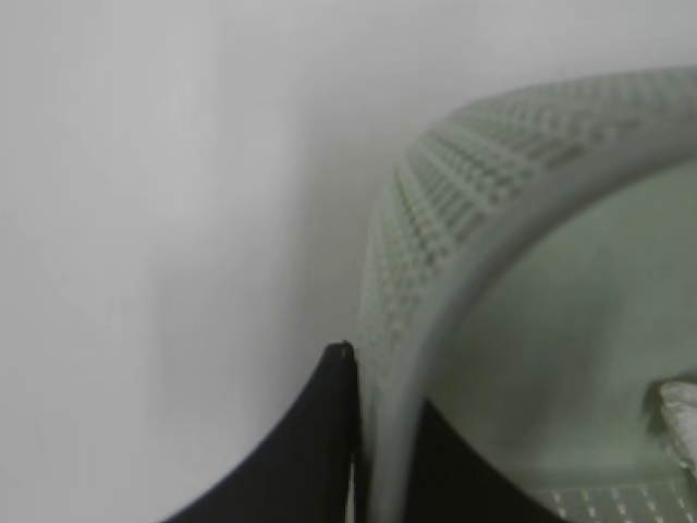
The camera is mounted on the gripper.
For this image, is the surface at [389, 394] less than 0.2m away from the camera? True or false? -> True.
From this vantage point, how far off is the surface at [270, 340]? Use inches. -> 8.0in.
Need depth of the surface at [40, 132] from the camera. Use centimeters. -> 17.8cm.
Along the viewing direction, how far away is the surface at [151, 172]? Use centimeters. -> 18.6cm.
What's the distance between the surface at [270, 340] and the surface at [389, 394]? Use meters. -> 0.117m.
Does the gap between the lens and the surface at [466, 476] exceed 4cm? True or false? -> True.
